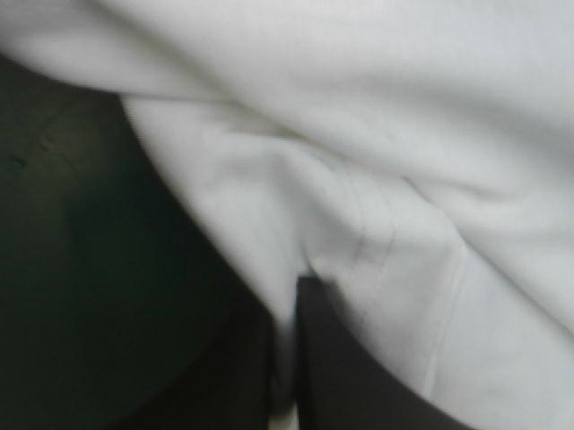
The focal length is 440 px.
<question>I'm wondering how far point (19, 323) is from the T-shirt at (359, 134). (in metres) No need to be exact. Reply in plain English.</question>
<answer>My estimate is 0.10 m.</answer>
<question>need distance point (218, 106) to point (106, 221)
(in metres) No need to be exact. Reply in plain English.</question>
<answer>Around 0.04 m, point to point.</answer>
<question>Camera-to-T-shirt at (359, 134) range? (in metres) No need to be exact. Reply in plain English.</question>
<answer>Somewhere near 0.09 m.</answer>
<question>0.05 m — is point (401, 254) closer than that to the camera?</question>
<answer>no</answer>
<question>Estimate how far from the lens point (227, 63) is. (in metres) No need to be exact. Reply in plain English.</question>
<answer>Its depth is about 0.08 m.</answer>
<question>Give the depth of point (218, 106) relative to the camera. (in metres) No need to be exact. Reply in plain English.</question>
<answer>0.09 m from the camera.</answer>
